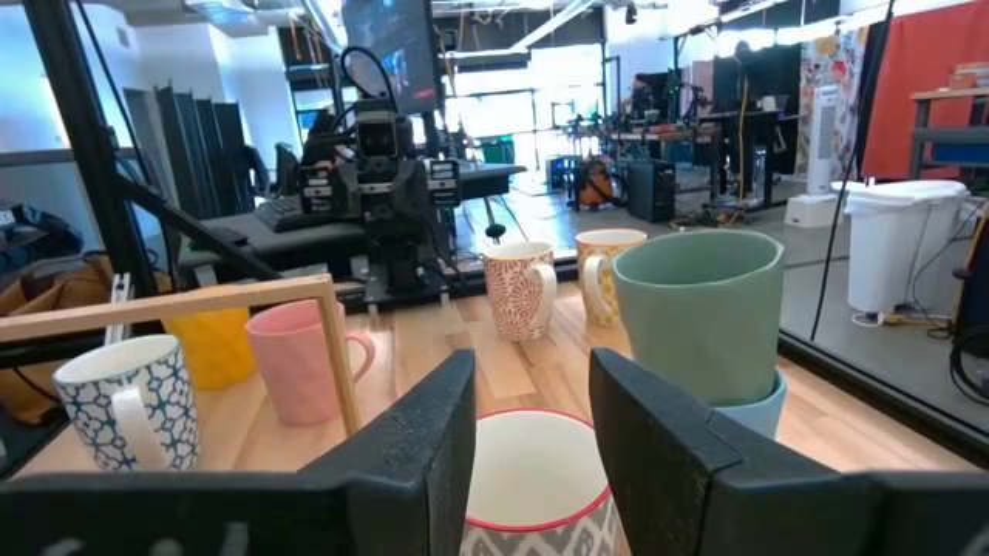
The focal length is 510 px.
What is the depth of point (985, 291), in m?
1.860
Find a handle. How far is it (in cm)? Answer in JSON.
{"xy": [139, 434], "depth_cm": 36.4}
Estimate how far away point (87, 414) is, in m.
0.359
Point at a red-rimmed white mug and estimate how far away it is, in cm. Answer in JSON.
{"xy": [541, 502], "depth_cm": 20.1}
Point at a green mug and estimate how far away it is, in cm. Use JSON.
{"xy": [716, 332], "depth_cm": 25.2}
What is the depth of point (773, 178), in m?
4.805
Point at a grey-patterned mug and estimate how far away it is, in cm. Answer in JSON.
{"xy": [125, 386], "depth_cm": 36.1}
